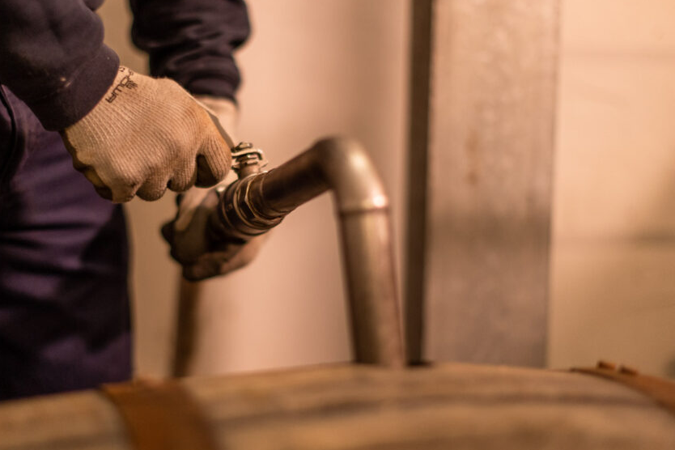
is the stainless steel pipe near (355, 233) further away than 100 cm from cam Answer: no
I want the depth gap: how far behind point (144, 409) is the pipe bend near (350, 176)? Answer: 8 cm
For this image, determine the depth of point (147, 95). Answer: 80 cm
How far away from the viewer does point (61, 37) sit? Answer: 71 cm
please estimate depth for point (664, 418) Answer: 58 cm
